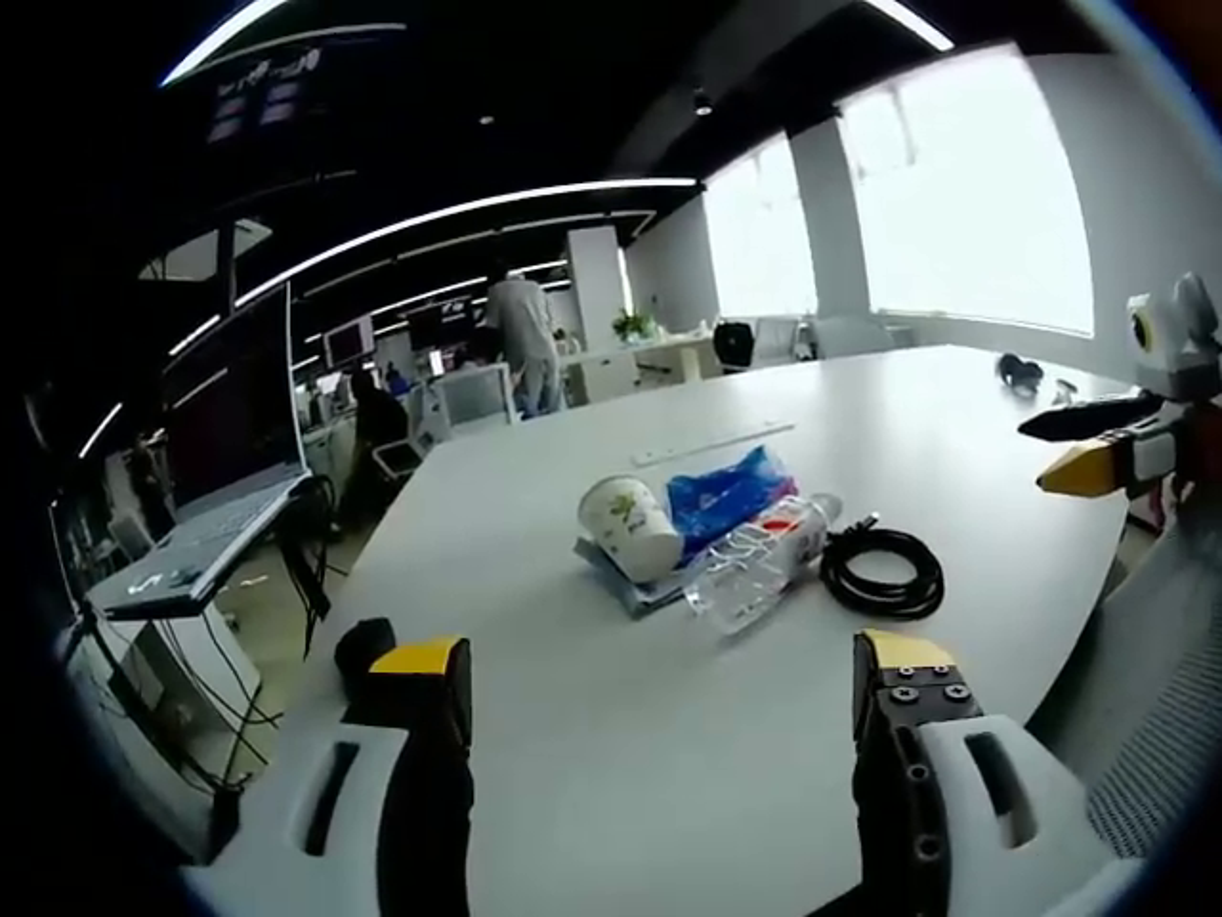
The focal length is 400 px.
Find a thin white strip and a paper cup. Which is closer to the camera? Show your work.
Thin white strip: at (613, 182), depth ≈ 350.3 cm
Paper cup: at (621, 511), depth ≈ 33.3 cm
Comparison: 33.3 < 350.3
Closer: paper cup
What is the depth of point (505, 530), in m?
0.483
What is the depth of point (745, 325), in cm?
245.8
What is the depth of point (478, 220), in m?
3.989
